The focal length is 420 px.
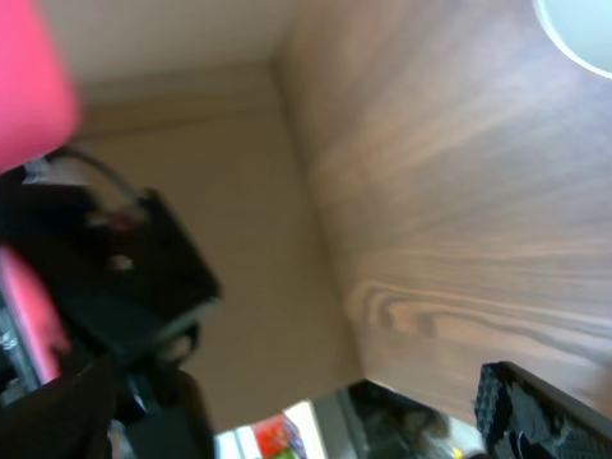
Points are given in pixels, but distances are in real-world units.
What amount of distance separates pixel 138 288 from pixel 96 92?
2.782 ft

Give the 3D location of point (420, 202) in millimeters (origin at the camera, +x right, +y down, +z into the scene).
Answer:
(168, -40, 609)

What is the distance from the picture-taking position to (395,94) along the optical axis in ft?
1.95

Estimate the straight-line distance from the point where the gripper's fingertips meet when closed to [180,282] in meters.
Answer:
0.09

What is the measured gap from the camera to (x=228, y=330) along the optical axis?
896 mm

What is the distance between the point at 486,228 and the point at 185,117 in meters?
0.68

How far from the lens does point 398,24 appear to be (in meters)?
0.55

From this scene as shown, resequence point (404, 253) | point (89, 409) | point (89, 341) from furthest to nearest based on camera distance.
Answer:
point (404, 253) > point (89, 341) > point (89, 409)

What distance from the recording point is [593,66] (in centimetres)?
25.1

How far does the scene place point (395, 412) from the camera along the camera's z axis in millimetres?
2781

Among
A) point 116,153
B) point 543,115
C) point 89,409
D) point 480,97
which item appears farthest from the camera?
point 116,153

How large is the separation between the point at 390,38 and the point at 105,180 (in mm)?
621

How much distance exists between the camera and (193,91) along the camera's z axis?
924mm

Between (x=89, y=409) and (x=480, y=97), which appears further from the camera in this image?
(x=480, y=97)

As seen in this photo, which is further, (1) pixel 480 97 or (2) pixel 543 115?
(1) pixel 480 97

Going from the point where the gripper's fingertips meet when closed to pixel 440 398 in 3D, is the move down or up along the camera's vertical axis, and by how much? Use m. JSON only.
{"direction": "down", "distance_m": 0.255}

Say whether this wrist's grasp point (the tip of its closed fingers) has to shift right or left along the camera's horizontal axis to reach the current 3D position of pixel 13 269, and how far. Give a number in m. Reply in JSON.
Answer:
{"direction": "left", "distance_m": 0.073}

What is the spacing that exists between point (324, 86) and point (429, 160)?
304 millimetres

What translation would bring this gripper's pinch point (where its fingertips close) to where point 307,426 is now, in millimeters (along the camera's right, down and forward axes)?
(12, 1053, 2178)

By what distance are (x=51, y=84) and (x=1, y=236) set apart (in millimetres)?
44

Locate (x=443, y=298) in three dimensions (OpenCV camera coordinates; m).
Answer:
(0.207, 0.105, 0.624)

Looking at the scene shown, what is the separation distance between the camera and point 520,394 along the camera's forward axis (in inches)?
3.19

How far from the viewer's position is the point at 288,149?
38.66 inches

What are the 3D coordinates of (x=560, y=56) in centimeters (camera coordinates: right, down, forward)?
(22.9, -15.5, 36.9)

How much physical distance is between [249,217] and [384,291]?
0.35 m

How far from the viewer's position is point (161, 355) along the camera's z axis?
23.4 cm

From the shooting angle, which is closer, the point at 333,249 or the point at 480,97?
the point at 480,97
